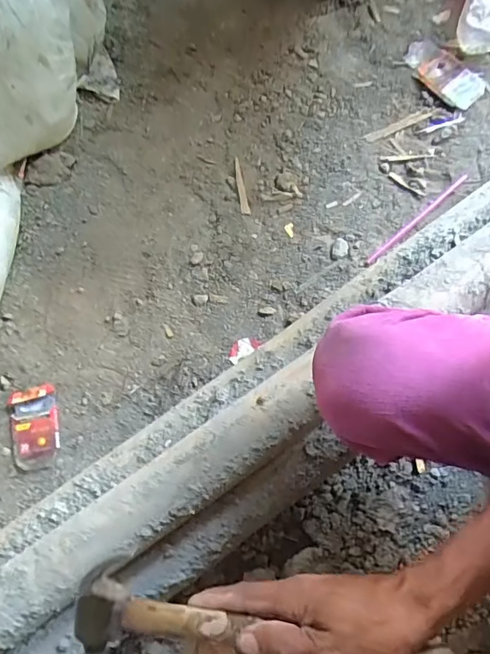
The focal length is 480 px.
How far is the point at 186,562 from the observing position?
57.8 cm

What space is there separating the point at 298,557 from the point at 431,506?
203 millimetres

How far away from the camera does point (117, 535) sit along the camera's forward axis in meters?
0.522

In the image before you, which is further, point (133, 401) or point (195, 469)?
point (133, 401)

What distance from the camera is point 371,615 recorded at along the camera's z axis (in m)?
0.305

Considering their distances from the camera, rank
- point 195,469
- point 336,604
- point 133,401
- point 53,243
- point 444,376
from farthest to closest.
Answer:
point 53,243 > point 133,401 > point 195,469 > point 444,376 > point 336,604

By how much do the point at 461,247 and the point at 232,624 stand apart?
493 mm

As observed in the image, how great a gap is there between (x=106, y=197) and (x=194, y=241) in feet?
0.627

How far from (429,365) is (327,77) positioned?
703mm

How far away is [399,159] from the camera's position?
0.839 meters

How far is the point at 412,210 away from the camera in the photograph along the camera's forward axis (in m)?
0.819

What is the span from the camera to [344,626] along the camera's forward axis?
0.303 metres

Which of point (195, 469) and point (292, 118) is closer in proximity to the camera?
point (195, 469)

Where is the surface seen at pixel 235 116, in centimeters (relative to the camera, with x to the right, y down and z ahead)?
(-1.7, -39.1, 88.5)

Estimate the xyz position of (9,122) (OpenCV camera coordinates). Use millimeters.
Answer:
(-375, -325, 756)

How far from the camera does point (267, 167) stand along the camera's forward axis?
0.851m

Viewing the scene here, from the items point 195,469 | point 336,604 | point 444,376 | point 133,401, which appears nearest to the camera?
point 336,604

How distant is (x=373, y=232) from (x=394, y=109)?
0.810 ft

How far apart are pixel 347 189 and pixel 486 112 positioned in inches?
11.21

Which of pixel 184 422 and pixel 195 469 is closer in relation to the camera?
pixel 195 469

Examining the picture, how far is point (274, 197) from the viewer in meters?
0.842

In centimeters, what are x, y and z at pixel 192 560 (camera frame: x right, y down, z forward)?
(-6.4, 28.5, 57.9)

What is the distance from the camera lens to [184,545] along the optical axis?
579 mm
